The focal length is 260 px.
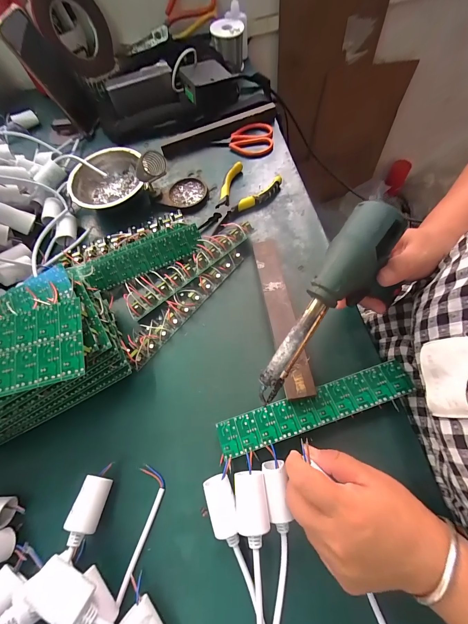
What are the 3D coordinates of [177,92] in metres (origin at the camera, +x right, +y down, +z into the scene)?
(-0.099, -0.386, 0.466)

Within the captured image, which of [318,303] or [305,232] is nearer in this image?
[318,303]

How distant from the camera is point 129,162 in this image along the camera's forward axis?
1.437 feet

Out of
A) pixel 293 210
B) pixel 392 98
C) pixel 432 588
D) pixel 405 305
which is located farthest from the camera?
pixel 392 98

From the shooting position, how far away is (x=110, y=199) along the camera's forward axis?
16.86 inches

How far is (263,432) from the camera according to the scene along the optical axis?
26.7cm

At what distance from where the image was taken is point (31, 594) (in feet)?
0.65

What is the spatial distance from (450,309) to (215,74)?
49.6 centimetres

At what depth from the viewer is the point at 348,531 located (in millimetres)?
185

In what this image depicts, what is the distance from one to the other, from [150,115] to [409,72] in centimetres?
64.9

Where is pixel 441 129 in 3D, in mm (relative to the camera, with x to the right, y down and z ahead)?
(628, -551, 800)

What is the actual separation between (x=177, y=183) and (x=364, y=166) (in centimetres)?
70.7

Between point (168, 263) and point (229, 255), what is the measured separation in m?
0.09

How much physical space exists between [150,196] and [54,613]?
45.9 cm

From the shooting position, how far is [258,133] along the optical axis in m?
0.45

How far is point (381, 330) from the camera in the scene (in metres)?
0.32

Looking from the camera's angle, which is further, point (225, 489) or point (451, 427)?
point (225, 489)

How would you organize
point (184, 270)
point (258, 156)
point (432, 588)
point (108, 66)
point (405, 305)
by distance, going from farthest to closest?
point (108, 66) → point (258, 156) → point (184, 270) → point (405, 305) → point (432, 588)

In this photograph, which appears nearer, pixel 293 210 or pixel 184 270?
pixel 184 270

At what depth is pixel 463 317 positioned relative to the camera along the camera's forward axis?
199 millimetres

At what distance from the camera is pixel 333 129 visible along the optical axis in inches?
28.60

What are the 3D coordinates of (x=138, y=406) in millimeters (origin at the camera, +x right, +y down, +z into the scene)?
(-114, 112, 314)

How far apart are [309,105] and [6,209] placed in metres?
0.69
